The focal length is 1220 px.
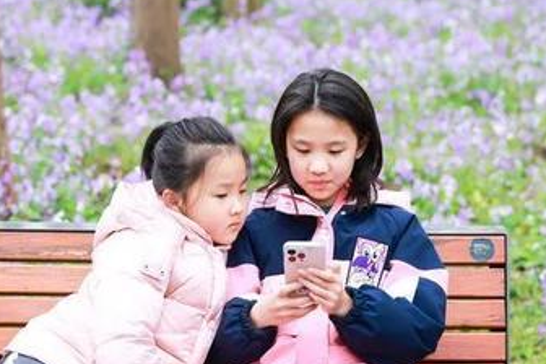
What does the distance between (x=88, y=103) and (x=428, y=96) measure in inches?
104

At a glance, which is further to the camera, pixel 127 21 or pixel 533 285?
pixel 127 21

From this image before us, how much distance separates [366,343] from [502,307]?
29.4 inches

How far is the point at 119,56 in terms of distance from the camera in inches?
398

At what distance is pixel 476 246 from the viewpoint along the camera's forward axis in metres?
4.19

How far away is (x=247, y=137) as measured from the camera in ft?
27.2

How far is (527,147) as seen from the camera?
866 centimetres

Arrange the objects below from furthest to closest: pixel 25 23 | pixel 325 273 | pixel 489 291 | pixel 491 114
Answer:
pixel 25 23 → pixel 491 114 → pixel 489 291 → pixel 325 273

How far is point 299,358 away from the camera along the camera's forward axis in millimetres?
3726

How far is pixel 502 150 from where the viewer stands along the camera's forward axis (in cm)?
839

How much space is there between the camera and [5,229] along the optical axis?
4.24m

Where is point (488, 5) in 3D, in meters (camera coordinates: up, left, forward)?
(1.77, -2.16, 12.14)

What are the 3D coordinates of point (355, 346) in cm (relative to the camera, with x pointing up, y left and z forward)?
(-49, -24, 363)

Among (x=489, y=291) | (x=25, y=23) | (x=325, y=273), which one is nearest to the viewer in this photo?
(x=325, y=273)

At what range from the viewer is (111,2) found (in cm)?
1219

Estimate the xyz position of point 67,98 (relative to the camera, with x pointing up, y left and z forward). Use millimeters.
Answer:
(585, 1437, 8487)

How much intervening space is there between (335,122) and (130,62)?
621 centimetres

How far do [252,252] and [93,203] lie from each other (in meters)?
3.26

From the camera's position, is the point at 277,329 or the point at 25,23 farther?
the point at 25,23

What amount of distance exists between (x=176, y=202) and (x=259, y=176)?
161 inches

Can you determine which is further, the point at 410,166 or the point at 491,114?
the point at 491,114

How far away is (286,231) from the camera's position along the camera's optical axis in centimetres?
393

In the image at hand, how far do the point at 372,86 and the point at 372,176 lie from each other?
18.5ft
